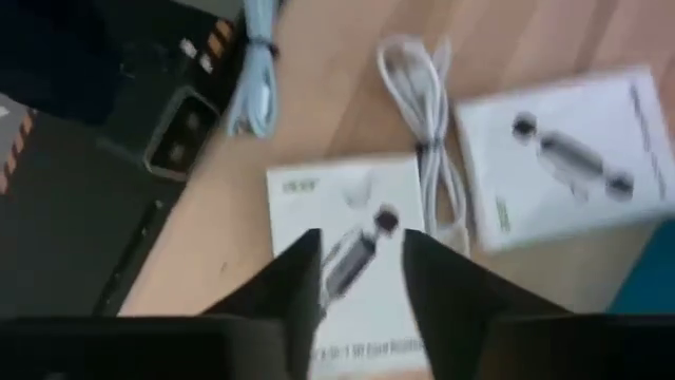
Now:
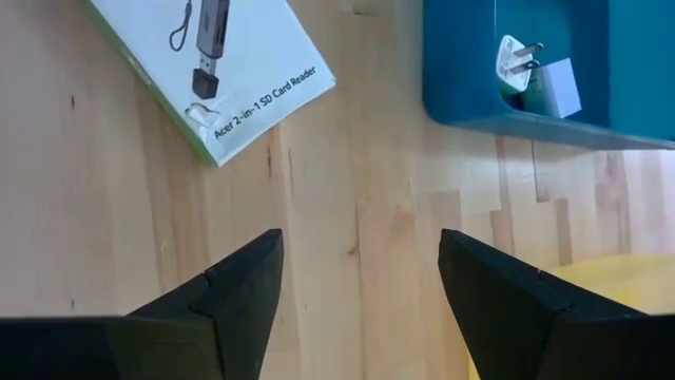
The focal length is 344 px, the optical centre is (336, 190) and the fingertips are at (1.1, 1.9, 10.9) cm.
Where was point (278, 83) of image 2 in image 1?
[377, 340]
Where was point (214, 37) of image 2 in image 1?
[341, 282]
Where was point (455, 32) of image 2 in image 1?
out of view
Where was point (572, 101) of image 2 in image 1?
out of view
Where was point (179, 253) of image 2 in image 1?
out of view
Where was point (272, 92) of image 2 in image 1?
[367, 344]
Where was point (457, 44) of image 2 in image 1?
out of view
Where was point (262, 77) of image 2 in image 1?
[365, 330]
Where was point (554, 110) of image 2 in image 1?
out of view
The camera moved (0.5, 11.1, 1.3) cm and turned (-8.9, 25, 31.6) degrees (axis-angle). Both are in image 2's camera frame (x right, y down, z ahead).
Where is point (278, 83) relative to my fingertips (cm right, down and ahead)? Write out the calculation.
Match in image 1: (377, 340)
Lens distortion: small
Corrected for the turn = (377, 340) rotated by (8.9, -25, -31.6) degrees = (289, 280)
Shift in y = 280 - 83 = 197 px
Pixels from centre = 280 - 190 = 90 px
Depth = (focal length · move down - pixels from centre · move ahead) / shift = (344 · 11.1 - 90 · 1.3) / 197 = (3818.4 - 117) / 197 = 3701.4 / 197 = 18.8 cm
Right of the camera = (x - centre x) · depth / focal length = (278 - 336) · 18.8 / 344 = -3.2 cm
Down from the camera = (y - centre y) · depth / focal length = (83 - 190) · 18.8 / 344 = -5.8 cm
From the fingertips = (right, down, depth) - fingertips = (-3.2, -5.8, 18.8) - (1.1, 1.9, 10.9) = (-4.3, -7.7, 7.9) cm
Would closing now pinch that exact spot? no
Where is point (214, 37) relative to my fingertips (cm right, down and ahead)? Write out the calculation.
Match in image 1: (341, 282)
Lens distortion: small
Corrected for the turn = (341, 282) rotated by (8.9, -25, -31.6) degrees = (229, 257)
Shift in y = 257 - 37 = 220 px
Pixels from centre = 257 - 190 = 67 px
Depth = (focal length · move down - pixels from centre · move ahead) / shift = (344 · 11.1 - 67 · 1.3) / 220 = (3818.4 - 87.1) / 220 = 3731.3 / 220 = 17.0 cm
Right of the camera = (x - centre x) · depth / focal length = (214 - 336) · 17.0 / 344 = -6.0 cm
Down from the camera = (y - centre y) · depth / focal length = (37 - 190) · 17.0 / 344 = -7.6 cm
From the fingertips = (right, down, depth) - fingertips = (-6.0, -7.6, 17.0) - (1.1, 1.9, 10.9) = (-7.1, -9.5, 6.1) cm
Would closing now pinch that exact spot? no
